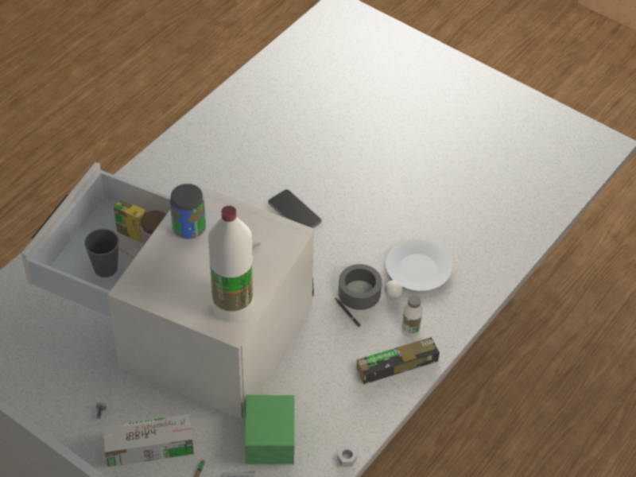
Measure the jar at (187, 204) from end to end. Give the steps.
Real span ≈ 12.5 cm
Edges: (186, 183), (189, 238)
Apparent span = √((189 - 186)² + (238 - 183)²) = 55 px
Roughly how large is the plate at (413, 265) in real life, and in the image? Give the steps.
Real span ≈ 16.3 cm
Edges: (385, 265), (451, 265)
Apparent span = 451 - 385 = 66 px
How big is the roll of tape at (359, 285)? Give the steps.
Real span ≈ 11.4 cm
Edges: (358, 309), (361, 264)
Apparent span = √((361 - 358)² + (309 - 264)²) = 45 px
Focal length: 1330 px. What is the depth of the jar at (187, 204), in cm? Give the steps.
Distance from the camera = focal length × real span / apparent span = 1330 × 12.5 / 55 = 302.3 cm
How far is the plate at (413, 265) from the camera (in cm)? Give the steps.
Distance from the camera = focal length × real span / apparent span = 1330 × 16.3 / 66 = 328.5 cm
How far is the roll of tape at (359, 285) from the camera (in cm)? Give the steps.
Distance from the camera = focal length × real span / apparent span = 1330 × 11.4 / 45 = 336.9 cm
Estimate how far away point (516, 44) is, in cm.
479.0
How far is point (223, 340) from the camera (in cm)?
281.2
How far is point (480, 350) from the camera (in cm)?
392.1
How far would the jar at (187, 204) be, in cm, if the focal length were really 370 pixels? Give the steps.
Distance from the camera = focal length × real span / apparent span = 370 × 12.5 / 55 = 84.1 cm
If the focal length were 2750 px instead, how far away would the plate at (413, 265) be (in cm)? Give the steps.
Distance from the camera = focal length × real span / apparent span = 2750 × 16.3 / 66 = 679.2 cm
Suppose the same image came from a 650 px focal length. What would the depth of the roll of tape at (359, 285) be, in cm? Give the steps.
Distance from the camera = focal length × real span / apparent span = 650 × 11.4 / 45 = 164.7 cm
